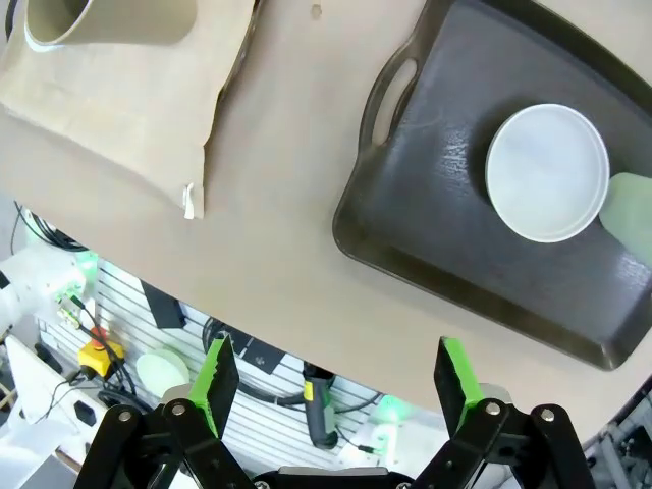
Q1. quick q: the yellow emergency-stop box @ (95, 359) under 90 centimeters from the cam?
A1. Yes

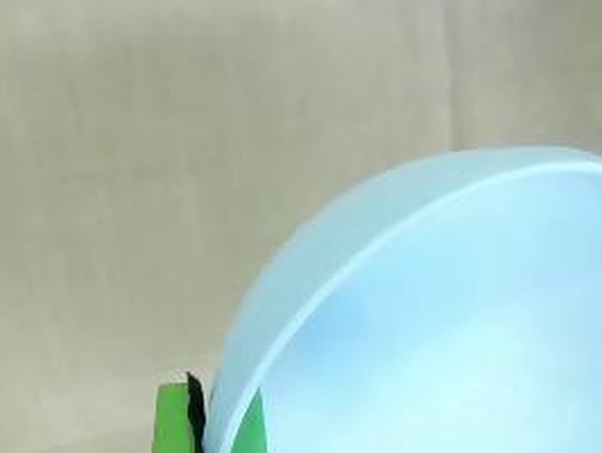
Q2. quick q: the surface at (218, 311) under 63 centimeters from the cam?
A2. Yes

